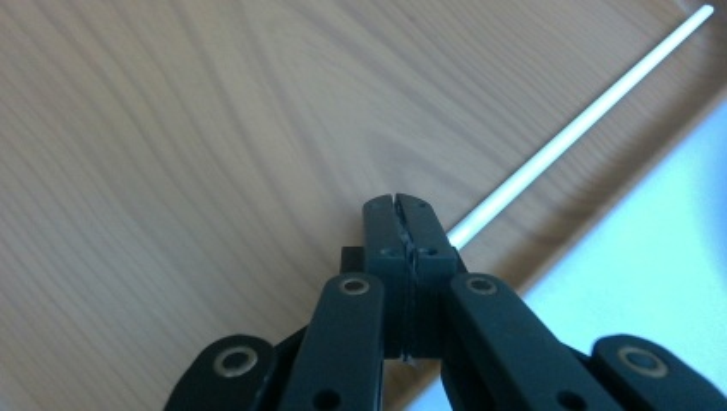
- How far is the chopstick @ (583,120) away from point (492,213)?
[A] 6.7cm [B] 4.4cm
- B
- Tell me which of point (468,283) and the chopstick @ (583,120) is more distant from the lens.
[A] the chopstick @ (583,120) [B] point (468,283)
- A
- Depth estimate for point (602,24), please.
[A] 12.7cm [B] 25.1cm
- A
- distance from camera to point (230,47)?
[A] 19.0cm [B] 29.3cm [C] 12.3cm
- C
- Which one is more in the foreground, point (626,91) or point (354,261)?
[A] point (626,91) [B] point (354,261)
- B
